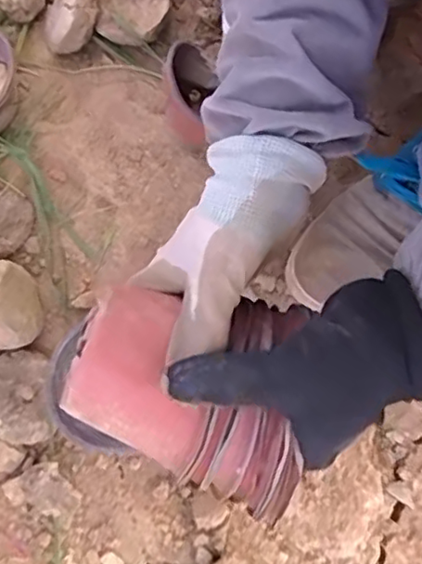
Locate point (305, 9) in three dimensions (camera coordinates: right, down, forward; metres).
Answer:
(0.051, -0.146, 0.298)

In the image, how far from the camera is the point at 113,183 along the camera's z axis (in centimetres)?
54.1

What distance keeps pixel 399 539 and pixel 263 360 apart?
0.301m

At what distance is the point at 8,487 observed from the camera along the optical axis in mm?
499

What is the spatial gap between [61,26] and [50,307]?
0.848 ft

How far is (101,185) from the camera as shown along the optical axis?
0.541m

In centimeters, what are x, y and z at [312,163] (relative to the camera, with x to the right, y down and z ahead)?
(5.7, -6.8, 33.0)

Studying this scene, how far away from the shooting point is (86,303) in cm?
52.8

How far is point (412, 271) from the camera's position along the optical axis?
1.008 ft

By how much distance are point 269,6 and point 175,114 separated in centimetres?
22.8

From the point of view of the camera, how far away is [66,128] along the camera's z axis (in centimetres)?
55.1

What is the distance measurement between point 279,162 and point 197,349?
0.106 meters

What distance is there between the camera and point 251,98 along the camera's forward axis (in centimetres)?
30.8

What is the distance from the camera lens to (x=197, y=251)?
0.322m

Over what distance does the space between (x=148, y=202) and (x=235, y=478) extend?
0.287 m

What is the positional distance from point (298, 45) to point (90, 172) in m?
0.295

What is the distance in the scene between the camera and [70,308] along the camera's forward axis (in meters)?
0.526

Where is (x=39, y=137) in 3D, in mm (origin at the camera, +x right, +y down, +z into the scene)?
(-165, -140, 545)
